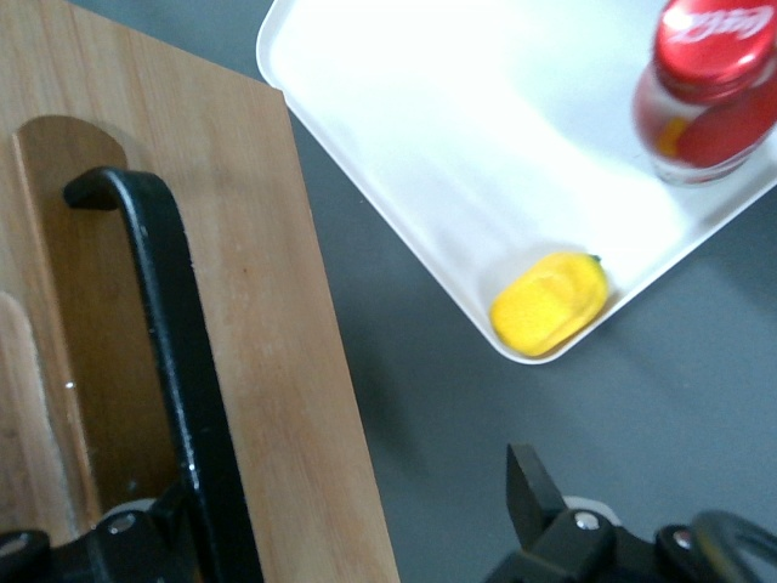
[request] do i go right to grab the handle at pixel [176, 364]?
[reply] no
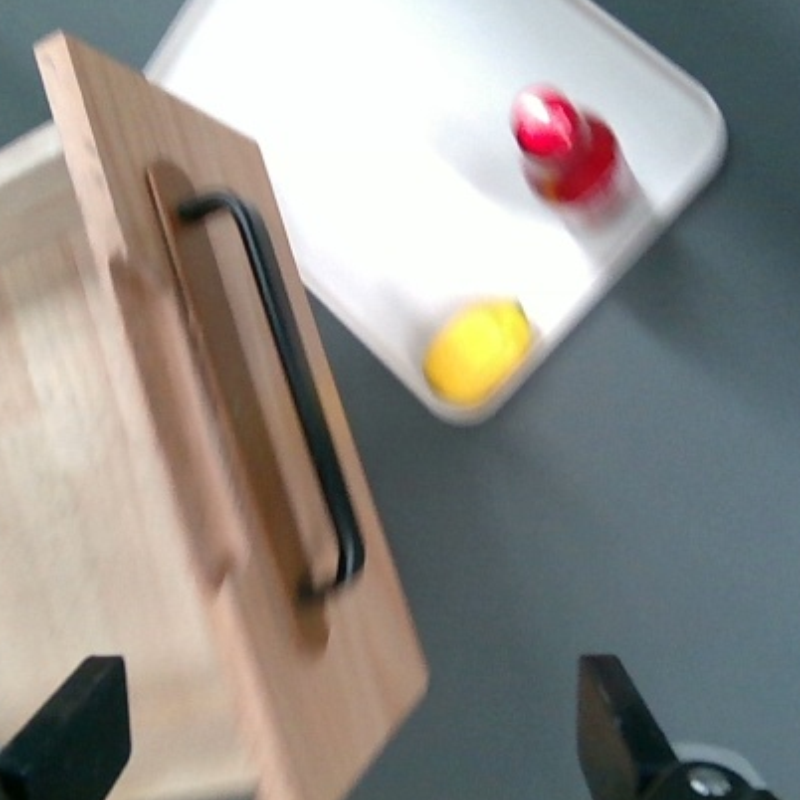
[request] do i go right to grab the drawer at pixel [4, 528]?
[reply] no
